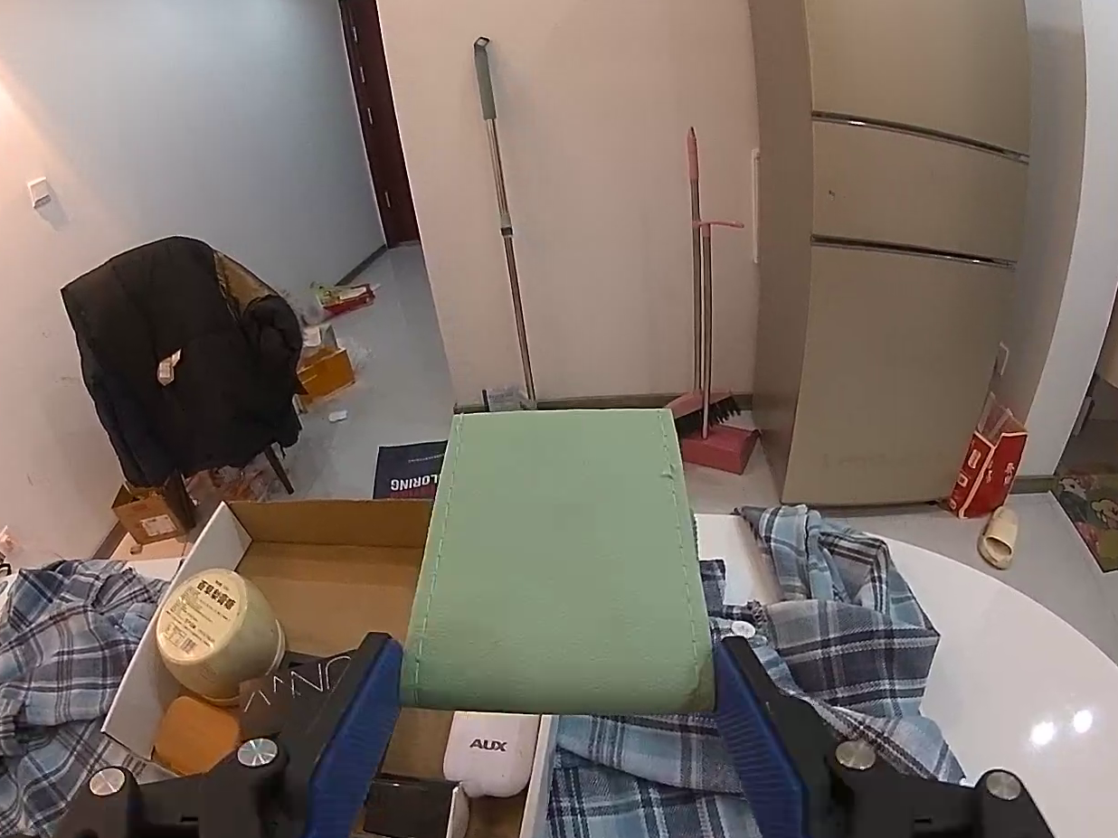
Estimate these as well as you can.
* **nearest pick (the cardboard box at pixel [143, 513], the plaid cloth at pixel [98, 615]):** plaid cloth
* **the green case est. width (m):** 0.068
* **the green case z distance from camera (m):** 0.130
